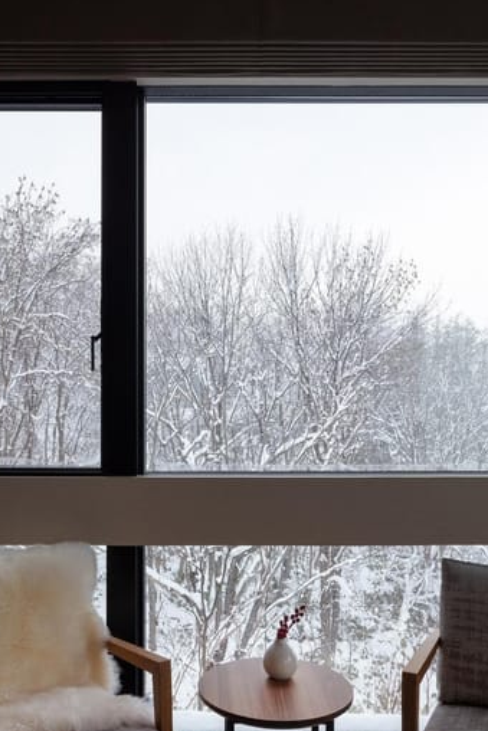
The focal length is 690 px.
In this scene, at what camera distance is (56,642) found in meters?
2.19

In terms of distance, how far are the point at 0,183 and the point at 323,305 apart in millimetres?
1353

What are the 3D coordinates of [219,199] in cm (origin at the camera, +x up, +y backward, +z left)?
(66, -281, 10)

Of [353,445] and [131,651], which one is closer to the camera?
[131,651]

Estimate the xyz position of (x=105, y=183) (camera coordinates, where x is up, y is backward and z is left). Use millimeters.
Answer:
(701, -2710, 536)

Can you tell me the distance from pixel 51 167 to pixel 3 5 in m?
0.57

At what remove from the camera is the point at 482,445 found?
276 centimetres

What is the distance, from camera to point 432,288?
110 inches

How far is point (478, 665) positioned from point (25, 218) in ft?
7.55

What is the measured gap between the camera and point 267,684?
2.15m

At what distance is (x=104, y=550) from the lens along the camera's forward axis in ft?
8.76

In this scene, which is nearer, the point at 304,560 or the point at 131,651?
the point at 131,651

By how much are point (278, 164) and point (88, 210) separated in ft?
2.55

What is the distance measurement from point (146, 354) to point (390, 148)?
1.28 meters

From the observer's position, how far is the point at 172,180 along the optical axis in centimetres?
280

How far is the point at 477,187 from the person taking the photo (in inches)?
112

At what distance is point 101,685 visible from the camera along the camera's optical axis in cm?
222

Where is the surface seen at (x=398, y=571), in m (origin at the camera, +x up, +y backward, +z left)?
(-0.83, -2.73, -0.62)

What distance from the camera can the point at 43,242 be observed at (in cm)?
272

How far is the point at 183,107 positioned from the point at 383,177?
0.85m

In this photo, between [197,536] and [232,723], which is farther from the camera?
[197,536]
